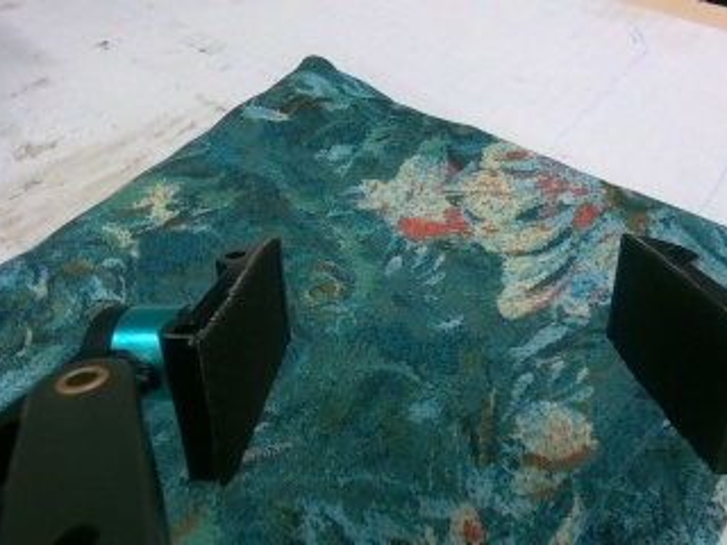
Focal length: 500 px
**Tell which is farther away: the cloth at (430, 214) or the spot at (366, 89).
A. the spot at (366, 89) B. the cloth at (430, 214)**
A. the spot at (366, 89)

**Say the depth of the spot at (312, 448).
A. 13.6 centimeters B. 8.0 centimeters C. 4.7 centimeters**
A. 13.6 centimeters

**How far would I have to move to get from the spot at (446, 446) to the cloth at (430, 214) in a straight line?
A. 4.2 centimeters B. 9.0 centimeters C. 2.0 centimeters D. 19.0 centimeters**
B. 9.0 centimeters

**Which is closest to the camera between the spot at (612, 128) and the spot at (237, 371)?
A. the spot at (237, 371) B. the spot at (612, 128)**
A. the spot at (237, 371)

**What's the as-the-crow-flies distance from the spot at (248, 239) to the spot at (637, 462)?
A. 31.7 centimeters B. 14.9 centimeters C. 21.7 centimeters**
B. 14.9 centimeters

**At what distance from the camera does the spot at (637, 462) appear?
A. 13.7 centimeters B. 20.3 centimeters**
A. 13.7 centimeters

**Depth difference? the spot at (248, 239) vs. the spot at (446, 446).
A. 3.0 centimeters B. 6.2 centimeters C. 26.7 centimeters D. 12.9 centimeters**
B. 6.2 centimeters

